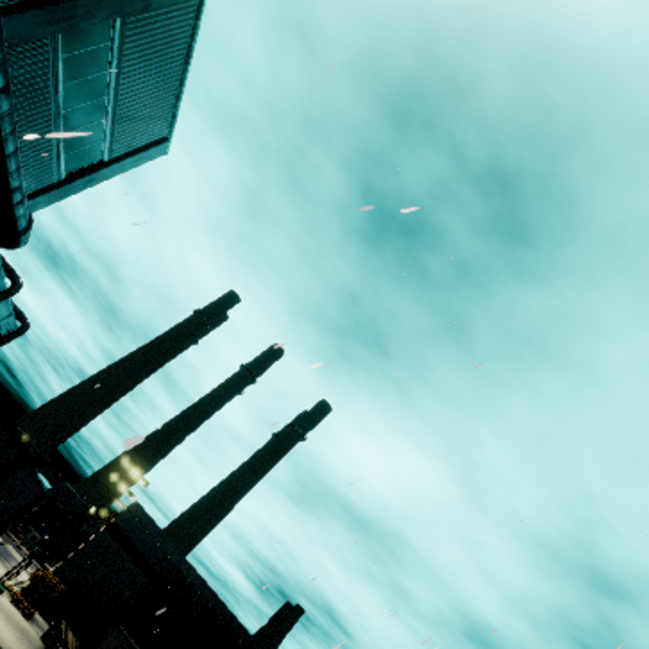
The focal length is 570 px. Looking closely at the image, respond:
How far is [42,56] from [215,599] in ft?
183

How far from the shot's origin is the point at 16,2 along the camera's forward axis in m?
13.0

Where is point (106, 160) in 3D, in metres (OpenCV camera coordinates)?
(-7.38, -5.90, 21.17)

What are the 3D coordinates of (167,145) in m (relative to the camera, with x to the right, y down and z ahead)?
(-5.74, -6.95, 22.61)

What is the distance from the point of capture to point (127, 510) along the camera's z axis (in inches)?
2352

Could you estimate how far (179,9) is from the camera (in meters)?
16.3

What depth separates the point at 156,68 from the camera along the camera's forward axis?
18166 millimetres

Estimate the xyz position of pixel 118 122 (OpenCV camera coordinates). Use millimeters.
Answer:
(-6469, -6710, 19543)

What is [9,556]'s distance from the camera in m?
71.6

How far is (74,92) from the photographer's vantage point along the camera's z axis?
669 inches

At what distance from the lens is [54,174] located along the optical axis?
1993cm

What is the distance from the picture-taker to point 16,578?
61.5 m

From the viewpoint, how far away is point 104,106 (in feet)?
60.7
